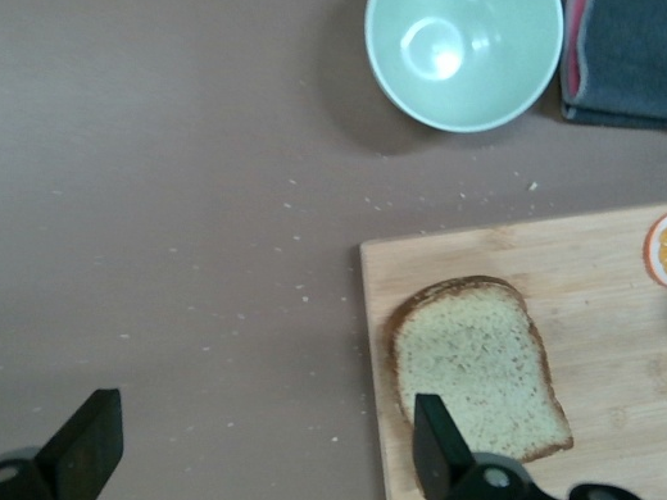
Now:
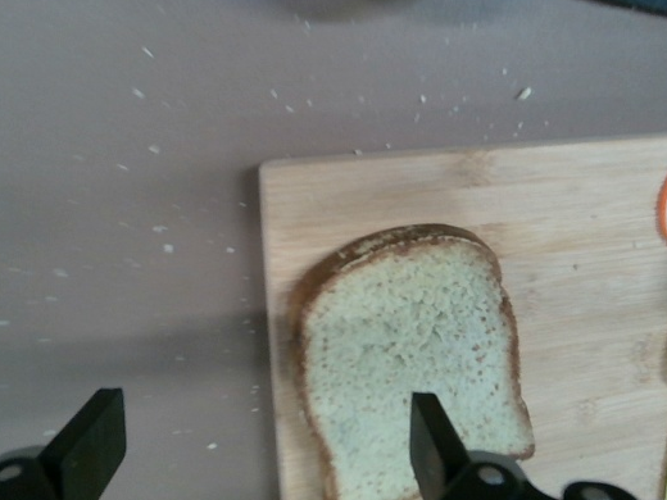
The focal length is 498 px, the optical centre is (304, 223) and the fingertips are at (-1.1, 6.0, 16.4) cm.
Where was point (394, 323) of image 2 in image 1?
[454, 342]
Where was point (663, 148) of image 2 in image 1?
[640, 215]
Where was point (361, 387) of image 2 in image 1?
[436, 387]
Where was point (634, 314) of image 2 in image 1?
[643, 338]
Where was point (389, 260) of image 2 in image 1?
[447, 299]
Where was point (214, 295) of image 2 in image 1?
[335, 329]
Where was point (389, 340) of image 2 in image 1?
[452, 353]
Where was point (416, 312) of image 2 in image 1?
[469, 334]
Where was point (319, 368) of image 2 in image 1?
[406, 373]
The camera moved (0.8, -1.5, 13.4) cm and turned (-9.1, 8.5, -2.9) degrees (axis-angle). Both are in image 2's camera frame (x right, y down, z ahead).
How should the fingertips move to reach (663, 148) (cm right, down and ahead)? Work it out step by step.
Same point in image 1: (640, 215)
Lens distortion: small
Corrected for the turn = (640, 215) rotated by (9.1, -8.5, 2.9) degrees = (547, 153)
Shift in x = 547 - 663 = -116 px
Pixels from centre = 547 - 304 = 243 px
Depth = (focal length · move right - pixels from centre · move ahead) / shift = (498 · 0.8 - 243 · 13.4) / (-116) = (398.4 - 3256.2) / (-116) = -2857.8 / (-116) = 24.6 cm
Right of the camera ≈ 18.0 cm
Down from the camera ≈ -3.8 cm
Offset = (right, down, depth) - fingertips = (18.0, -3.8, 24.6) - (-1.1, 6.0, 16.4) = (19.1, -9.8, 8.2) cm
If I closed now, would that point be between the fingertips? no
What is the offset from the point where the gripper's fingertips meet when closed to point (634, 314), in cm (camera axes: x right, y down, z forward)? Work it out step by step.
Same point in image 1: (643, 338)
Lens distortion: small
Corrected for the turn = (643, 338) rotated by (9.1, -8.5, 2.9) degrees = (534, 264)
Shift in x = 534 - 634 = -100 px
Pixels from centre = 534 - 304 = 230 px
Depth = (focal length · move right - pixels from centre · move ahead) / shift = (498 · 0.8 - 230 · 13.4) / (-100) = (398.4 - 3082) / (-100) = -2683.6 / (-100) = 26.8 cm
Right of the camera ≈ 18.0 cm
Down from the camera ≈ 5.0 cm
Offset = (right, down, depth) - fingertips = (18.0, 5.0, 26.8) - (-1.1, 6.0, 16.4) = (19.1, -1.0, 10.4) cm
If I closed now, would that point be between the fingertips? no
